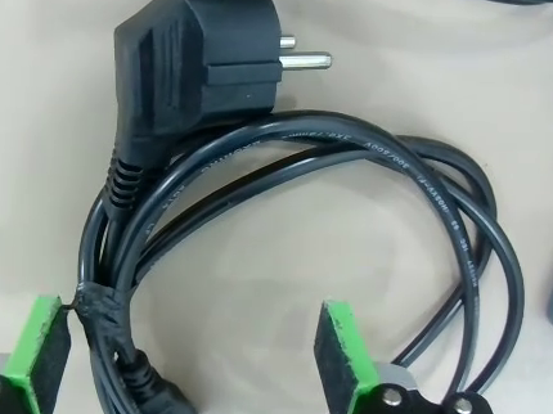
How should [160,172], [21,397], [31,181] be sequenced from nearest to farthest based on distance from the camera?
[21,397] < [160,172] < [31,181]

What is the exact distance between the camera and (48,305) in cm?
11.8

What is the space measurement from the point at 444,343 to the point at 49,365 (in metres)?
0.162

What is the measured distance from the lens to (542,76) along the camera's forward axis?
150 millimetres

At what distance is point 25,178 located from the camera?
5.45 inches

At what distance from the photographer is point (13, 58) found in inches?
4.81

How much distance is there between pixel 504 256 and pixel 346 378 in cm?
9.0

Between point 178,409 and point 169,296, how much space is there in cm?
4.5

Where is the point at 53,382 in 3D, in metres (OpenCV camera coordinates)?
(-0.058, 0.047, 0.108)

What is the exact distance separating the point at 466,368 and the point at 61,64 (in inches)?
7.62

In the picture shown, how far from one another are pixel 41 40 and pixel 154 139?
0.177ft

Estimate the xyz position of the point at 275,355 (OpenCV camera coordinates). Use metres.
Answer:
(0.000, 0.060, 0.183)

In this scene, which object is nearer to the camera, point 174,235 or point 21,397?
point 21,397

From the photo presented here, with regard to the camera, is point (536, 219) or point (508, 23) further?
point (536, 219)

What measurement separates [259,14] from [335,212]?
0.255ft

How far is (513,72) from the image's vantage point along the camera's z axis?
14.8cm

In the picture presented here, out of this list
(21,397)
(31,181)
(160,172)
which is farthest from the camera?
(31,181)

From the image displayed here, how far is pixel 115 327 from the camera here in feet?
0.439

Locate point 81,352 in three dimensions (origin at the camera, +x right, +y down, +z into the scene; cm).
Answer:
(-7.7, 6.0, 17.1)

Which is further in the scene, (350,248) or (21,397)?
(350,248)

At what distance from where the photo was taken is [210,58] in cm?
10.0

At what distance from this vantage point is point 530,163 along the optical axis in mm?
164

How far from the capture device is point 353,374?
0.345 ft
